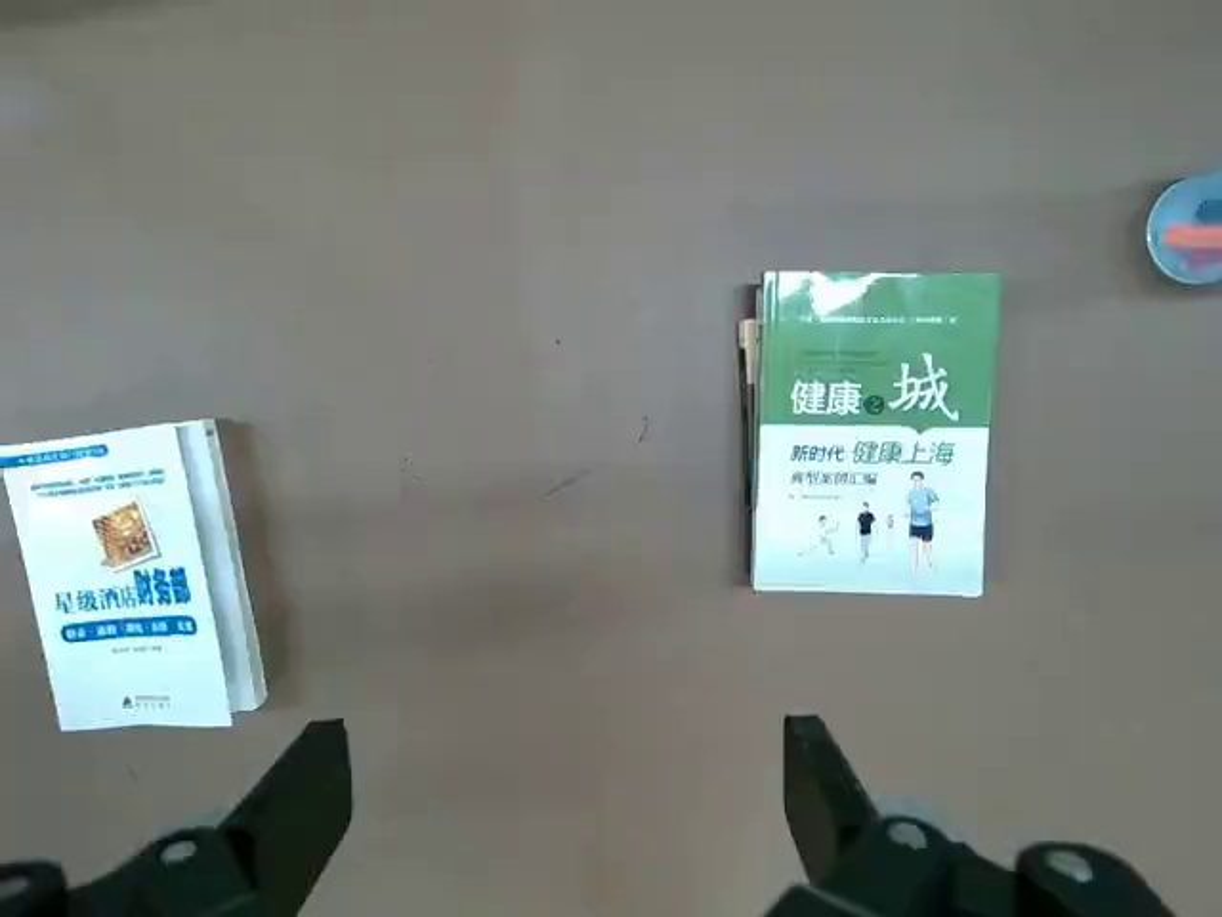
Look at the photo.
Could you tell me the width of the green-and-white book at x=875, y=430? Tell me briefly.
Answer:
For the green-and-white book at x=875, y=430, the width is 18 centimetres.
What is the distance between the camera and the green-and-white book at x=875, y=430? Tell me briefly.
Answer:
The green-and-white book at x=875, y=430 appears at a camera distance of 55 centimetres.
